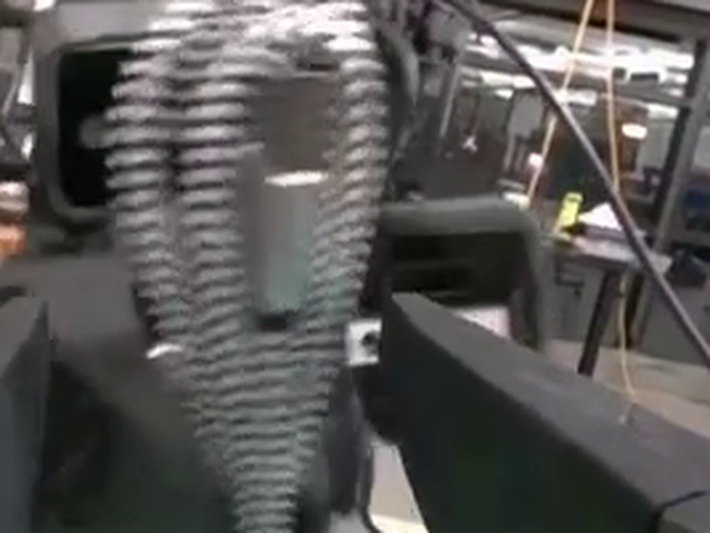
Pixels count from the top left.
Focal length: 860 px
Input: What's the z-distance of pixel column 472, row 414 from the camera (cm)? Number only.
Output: 9
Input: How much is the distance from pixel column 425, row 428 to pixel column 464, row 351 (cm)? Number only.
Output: 1
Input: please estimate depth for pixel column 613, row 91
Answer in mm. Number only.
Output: 4533
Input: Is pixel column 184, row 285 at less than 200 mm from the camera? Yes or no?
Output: yes
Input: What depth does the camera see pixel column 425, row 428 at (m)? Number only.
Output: 0.10
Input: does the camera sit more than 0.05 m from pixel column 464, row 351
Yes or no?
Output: yes
